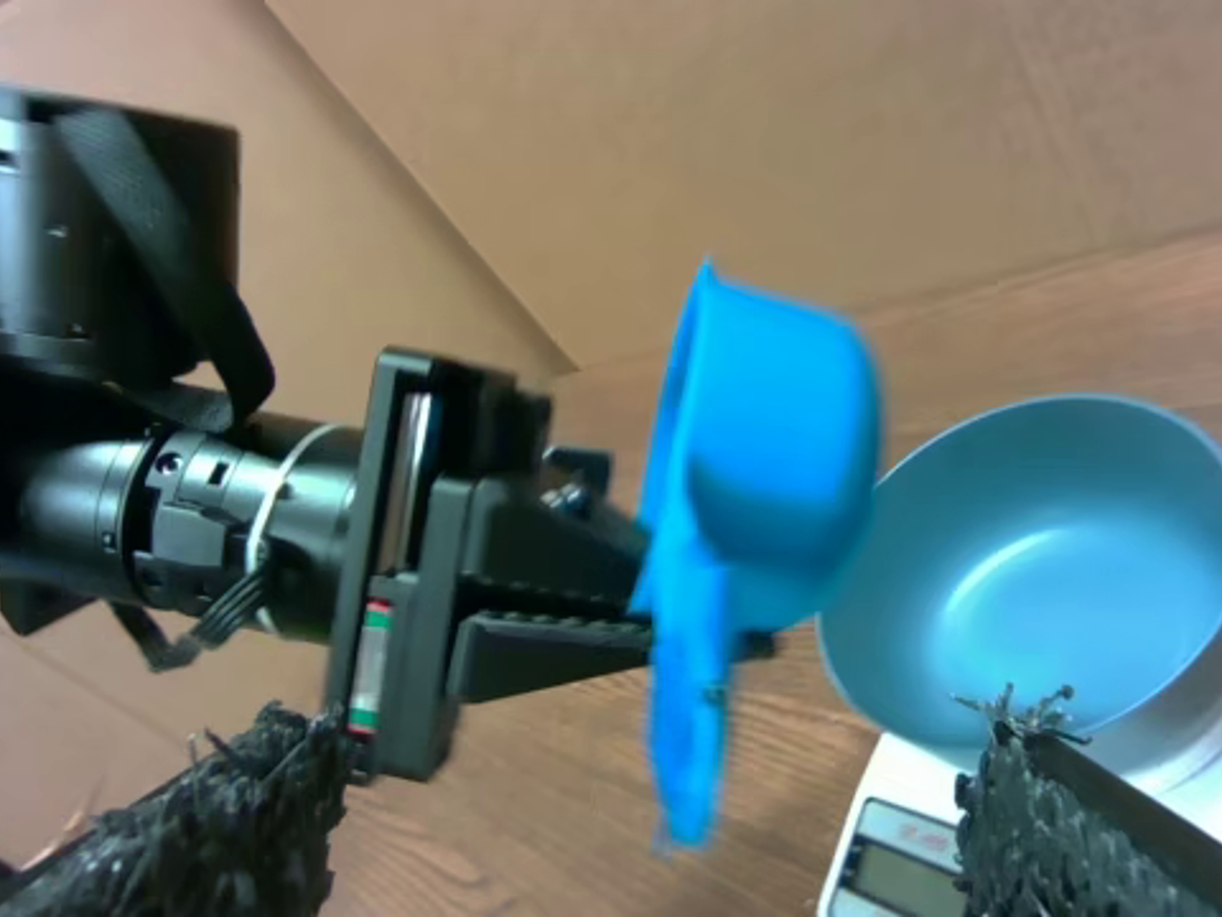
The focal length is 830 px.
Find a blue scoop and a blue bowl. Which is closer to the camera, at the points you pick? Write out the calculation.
Blue scoop: pixel (765, 447), depth ≈ 15.9 cm
Blue bowl: pixel (1047, 574), depth ≈ 38.1 cm
Compare the depths: 15.9 < 38.1
Closer to the camera: blue scoop
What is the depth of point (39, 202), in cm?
17.8
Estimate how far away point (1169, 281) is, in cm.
51.8
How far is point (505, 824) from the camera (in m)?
0.563
